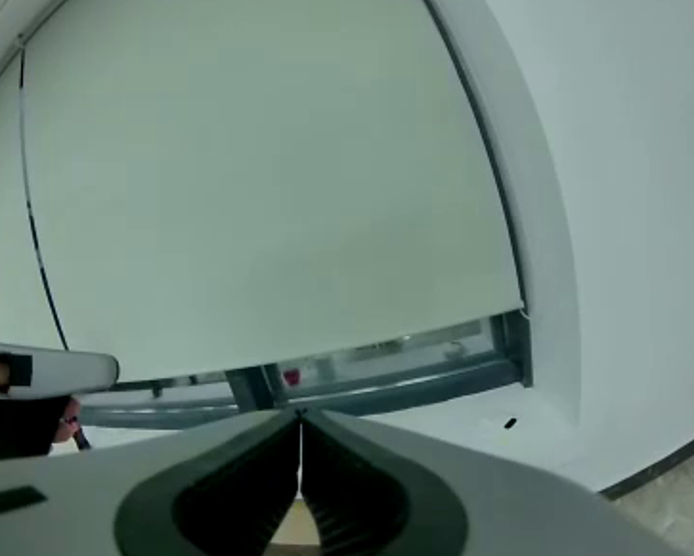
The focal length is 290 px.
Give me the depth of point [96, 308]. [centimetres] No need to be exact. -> About 87 cm.
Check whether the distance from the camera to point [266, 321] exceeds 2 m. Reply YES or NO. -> NO.
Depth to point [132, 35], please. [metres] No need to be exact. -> About 0.69 m.
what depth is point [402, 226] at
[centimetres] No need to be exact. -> About 73 cm.
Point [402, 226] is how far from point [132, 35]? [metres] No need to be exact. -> About 1.18 m.
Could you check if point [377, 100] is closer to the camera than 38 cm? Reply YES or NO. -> NO.
